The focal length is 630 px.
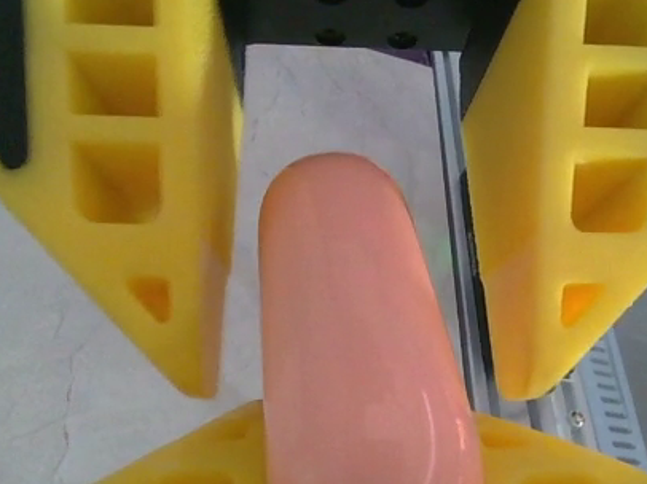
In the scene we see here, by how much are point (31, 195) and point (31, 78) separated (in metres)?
0.01

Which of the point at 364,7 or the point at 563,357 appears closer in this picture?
the point at 563,357

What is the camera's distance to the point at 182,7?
7.5cm

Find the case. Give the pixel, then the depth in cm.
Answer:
[362,303], 6.7 cm

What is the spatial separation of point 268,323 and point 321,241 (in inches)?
0.45

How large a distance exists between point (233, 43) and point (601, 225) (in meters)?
0.07

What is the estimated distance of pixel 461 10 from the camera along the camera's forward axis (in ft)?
0.40

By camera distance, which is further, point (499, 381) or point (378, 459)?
point (499, 381)

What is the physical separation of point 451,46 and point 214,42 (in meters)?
0.07

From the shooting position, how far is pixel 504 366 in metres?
0.09

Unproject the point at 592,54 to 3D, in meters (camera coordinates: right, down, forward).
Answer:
(0.034, -0.024, 0.075)

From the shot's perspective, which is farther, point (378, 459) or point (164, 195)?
point (164, 195)

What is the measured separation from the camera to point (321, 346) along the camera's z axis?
2.53 inches

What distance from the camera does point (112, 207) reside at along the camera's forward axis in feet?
0.28

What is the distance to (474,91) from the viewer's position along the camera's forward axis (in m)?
0.12

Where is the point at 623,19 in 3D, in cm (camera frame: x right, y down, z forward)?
(4.1, -3.1, 8.2)

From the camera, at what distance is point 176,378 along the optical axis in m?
0.08

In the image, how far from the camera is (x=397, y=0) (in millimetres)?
121
